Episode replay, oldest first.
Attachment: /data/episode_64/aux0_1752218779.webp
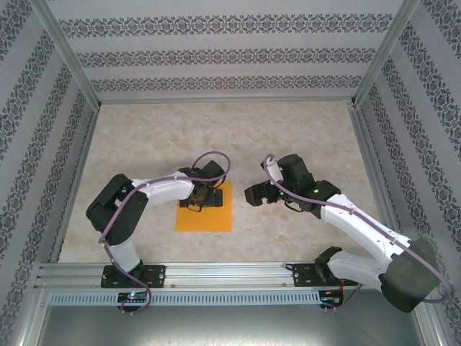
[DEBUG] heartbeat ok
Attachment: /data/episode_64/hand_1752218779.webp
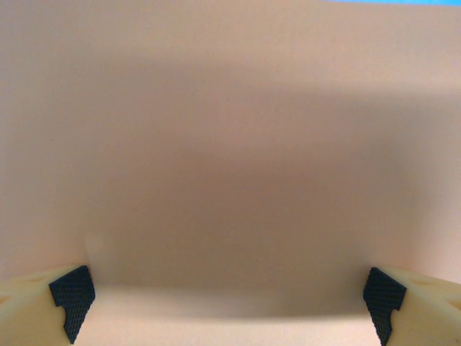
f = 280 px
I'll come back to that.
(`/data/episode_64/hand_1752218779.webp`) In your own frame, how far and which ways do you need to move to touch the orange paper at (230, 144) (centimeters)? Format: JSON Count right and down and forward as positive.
{"right_cm": 0.1, "down_cm": -4.4, "forward_cm": 1.0}
